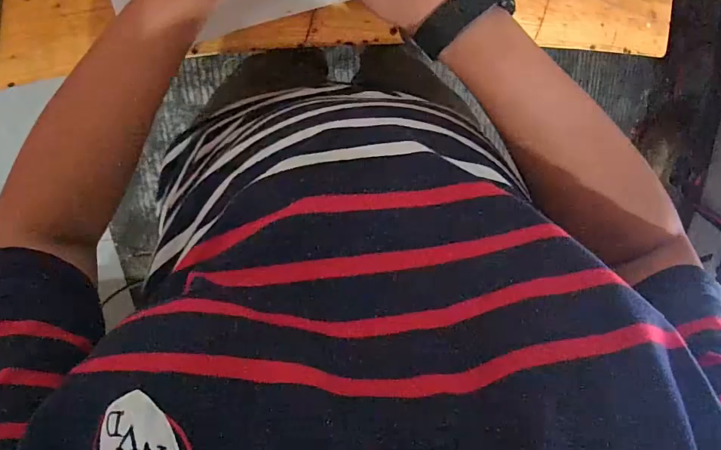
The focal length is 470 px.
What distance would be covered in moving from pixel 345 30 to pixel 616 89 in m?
1.47

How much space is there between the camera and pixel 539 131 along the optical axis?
27.4cm

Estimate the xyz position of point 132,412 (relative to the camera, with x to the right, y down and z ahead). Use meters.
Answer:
(-0.080, 0.068, 0.141)

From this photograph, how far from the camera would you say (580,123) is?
276mm

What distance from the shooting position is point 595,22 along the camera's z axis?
461mm

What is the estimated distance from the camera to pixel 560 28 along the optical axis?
46.0cm

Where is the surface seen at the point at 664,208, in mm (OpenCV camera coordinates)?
(224, -9, 290)

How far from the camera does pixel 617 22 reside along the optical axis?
0.46m

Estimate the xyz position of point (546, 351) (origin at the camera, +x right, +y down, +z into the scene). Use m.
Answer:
(0.075, 0.052, 0.173)

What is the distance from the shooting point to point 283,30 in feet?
1.33

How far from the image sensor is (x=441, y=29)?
26.0cm

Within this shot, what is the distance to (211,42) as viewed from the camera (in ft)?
1.32

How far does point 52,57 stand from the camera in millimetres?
374
